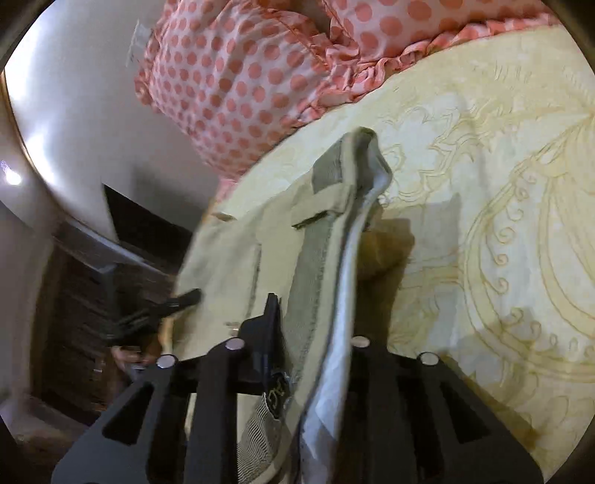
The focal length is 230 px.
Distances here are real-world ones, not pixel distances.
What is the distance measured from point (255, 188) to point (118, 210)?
988 millimetres

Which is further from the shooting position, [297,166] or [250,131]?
[250,131]

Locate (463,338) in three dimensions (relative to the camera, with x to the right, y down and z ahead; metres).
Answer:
(0.068, 0.038, 0.070)

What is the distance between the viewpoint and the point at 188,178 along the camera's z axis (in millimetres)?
852

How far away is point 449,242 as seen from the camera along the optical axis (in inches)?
3.66

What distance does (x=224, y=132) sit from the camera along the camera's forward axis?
0.419m

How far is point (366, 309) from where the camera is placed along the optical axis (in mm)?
118

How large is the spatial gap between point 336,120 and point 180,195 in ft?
3.110

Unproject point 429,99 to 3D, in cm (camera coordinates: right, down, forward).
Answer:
(10.8, -11.7, 13.5)

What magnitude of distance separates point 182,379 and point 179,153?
84.6 centimetres

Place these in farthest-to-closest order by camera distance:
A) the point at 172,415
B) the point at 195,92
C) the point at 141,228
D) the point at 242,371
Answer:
the point at 141,228 → the point at 195,92 → the point at 242,371 → the point at 172,415

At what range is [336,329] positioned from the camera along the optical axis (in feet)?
0.229

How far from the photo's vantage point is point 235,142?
1.404 feet

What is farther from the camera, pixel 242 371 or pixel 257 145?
pixel 257 145

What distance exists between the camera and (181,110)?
41.9cm

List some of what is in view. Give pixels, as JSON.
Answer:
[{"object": "grey ribbed waistband", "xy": [316, 253]}]

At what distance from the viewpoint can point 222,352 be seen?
7.4 cm

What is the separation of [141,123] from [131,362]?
2.498ft
